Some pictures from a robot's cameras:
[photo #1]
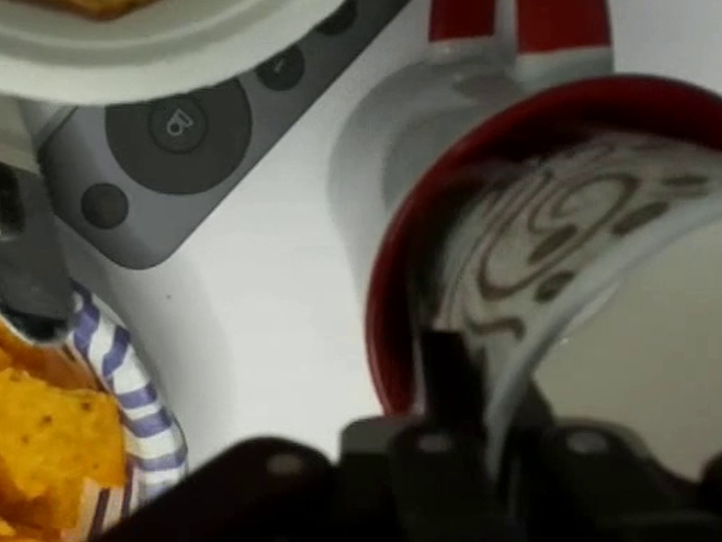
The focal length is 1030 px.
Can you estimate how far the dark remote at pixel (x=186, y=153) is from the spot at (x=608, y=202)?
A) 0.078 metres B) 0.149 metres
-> B
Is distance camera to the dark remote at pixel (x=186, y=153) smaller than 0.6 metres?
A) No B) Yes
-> B
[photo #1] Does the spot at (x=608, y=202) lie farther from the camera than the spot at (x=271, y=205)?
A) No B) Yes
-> A
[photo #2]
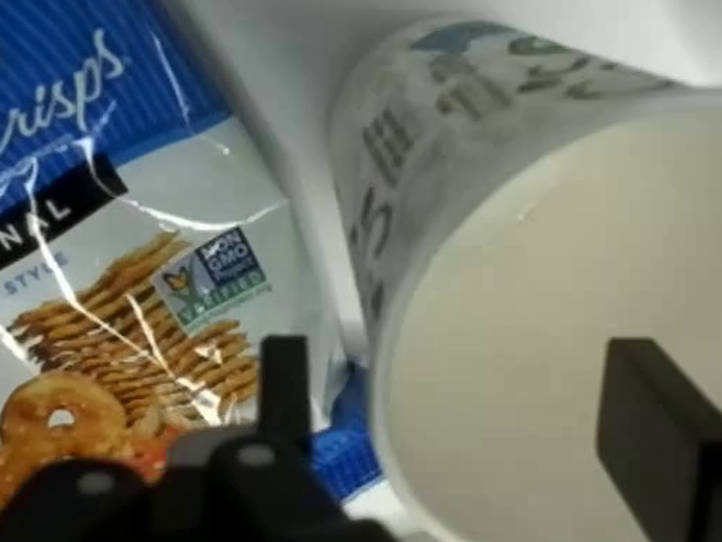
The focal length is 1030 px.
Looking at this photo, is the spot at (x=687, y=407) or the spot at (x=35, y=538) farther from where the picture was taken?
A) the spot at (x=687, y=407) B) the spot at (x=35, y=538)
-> A
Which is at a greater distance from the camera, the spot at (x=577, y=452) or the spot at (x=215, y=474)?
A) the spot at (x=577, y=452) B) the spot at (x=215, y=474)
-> A
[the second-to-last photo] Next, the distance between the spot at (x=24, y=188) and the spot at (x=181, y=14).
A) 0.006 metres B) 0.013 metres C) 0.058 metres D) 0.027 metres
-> C
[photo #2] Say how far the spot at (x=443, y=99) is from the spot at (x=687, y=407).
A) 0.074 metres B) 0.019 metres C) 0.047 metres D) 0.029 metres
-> A
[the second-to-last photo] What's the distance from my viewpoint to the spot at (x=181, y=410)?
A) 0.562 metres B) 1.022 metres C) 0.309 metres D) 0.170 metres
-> C
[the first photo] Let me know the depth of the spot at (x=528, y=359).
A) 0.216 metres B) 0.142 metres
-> B
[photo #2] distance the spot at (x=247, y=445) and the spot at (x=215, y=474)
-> 0.006 metres.
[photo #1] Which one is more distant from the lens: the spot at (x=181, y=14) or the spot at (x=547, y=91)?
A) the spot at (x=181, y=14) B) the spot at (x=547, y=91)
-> A
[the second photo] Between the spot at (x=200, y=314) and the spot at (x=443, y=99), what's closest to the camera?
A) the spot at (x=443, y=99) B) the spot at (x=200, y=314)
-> A
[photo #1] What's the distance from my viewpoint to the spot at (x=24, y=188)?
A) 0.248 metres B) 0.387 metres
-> A
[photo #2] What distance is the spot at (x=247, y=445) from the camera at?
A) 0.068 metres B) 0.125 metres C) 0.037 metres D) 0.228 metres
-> B
